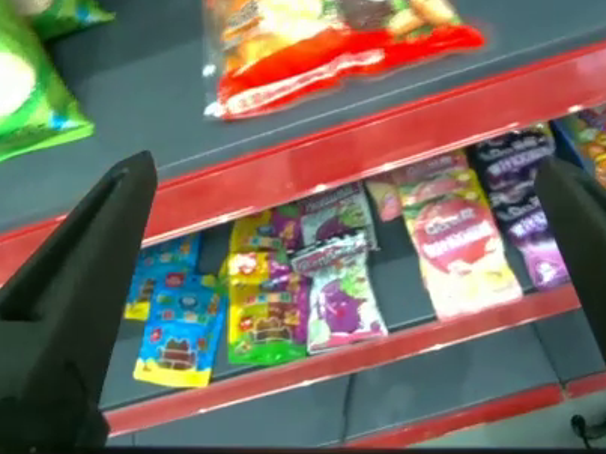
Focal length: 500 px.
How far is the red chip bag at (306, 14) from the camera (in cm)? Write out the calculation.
True size ≈ 16.3 cm
Opposite edges: (208, 16), (454, 12)
Apparent size = sqrt((454 - 208)^2 + (16 - 12)^2) = 246 px
Depth = focal length * true size / apparent size = 500 * 16.3 / 246 = 33.1 cm
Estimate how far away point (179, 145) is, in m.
0.334
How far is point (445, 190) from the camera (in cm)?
69.3
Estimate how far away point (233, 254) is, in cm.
72.7
